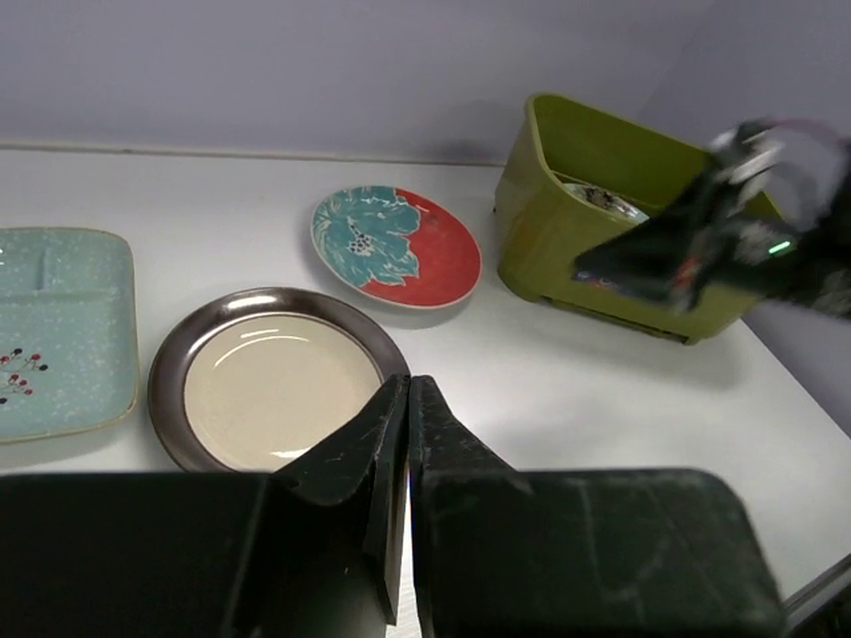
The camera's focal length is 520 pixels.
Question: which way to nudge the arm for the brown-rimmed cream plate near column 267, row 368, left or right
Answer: left

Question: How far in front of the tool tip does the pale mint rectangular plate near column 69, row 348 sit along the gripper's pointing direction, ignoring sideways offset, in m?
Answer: about 0.171 meters

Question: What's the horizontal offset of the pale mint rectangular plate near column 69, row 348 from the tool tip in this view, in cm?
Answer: 28.8 centimeters to the left

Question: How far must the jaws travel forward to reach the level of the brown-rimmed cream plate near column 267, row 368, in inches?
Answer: about 7.4 inches

